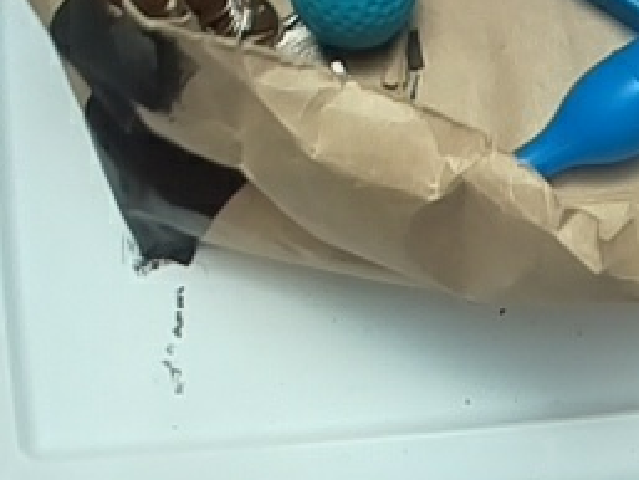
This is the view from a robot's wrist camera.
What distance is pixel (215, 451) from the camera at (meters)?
0.293m
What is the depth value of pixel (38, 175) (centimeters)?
32.2cm
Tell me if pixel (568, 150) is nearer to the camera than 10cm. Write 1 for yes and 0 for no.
0
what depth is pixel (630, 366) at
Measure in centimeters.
26.6cm
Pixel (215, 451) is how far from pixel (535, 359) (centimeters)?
11.7cm
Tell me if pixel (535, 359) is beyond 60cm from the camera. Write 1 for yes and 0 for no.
0
